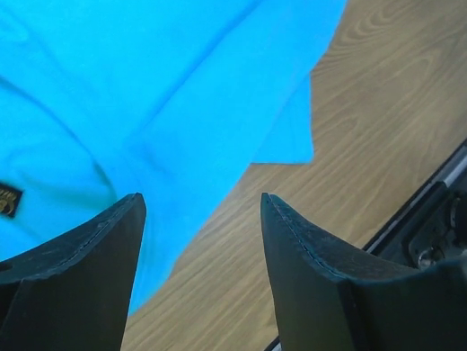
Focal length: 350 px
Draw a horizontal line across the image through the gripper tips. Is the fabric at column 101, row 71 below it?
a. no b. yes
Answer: a
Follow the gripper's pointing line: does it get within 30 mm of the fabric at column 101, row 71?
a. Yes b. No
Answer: b
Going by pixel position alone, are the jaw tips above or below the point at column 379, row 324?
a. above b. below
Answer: a
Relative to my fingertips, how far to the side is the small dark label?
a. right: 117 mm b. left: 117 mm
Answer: b
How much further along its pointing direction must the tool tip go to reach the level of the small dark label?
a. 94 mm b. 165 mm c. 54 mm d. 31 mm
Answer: d
